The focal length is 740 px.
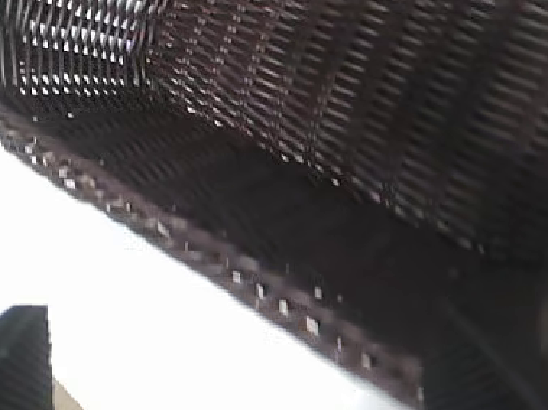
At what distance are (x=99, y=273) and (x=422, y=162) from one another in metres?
0.215

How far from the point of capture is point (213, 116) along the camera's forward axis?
0.390 meters

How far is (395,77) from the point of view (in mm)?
345

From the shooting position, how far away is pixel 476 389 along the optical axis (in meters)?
0.104

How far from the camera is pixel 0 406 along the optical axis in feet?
0.321

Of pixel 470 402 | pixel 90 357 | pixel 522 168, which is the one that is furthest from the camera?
pixel 90 357

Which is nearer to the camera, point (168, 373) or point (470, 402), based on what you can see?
point (470, 402)

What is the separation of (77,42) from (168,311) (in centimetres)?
15.4

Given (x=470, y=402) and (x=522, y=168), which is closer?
(x=470, y=402)

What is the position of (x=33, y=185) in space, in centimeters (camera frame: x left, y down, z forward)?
(16.5, -1.3, 49.9)

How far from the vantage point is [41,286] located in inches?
18.58

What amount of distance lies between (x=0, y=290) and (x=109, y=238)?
0.103 meters

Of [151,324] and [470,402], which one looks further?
[151,324]

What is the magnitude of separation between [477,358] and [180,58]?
334 millimetres

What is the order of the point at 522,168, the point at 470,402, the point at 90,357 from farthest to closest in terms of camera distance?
the point at 90,357
the point at 522,168
the point at 470,402

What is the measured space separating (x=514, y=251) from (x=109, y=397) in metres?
0.236

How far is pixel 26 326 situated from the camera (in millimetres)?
108

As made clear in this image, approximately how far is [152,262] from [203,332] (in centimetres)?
5.6

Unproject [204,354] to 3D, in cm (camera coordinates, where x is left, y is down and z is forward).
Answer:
(3.6, 7.8, 39.0)

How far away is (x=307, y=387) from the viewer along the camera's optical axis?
35.5 centimetres

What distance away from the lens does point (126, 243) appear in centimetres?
43.8

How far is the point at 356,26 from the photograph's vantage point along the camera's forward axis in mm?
360

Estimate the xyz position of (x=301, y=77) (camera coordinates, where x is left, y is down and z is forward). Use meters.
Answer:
(-0.014, -0.064, 0.369)
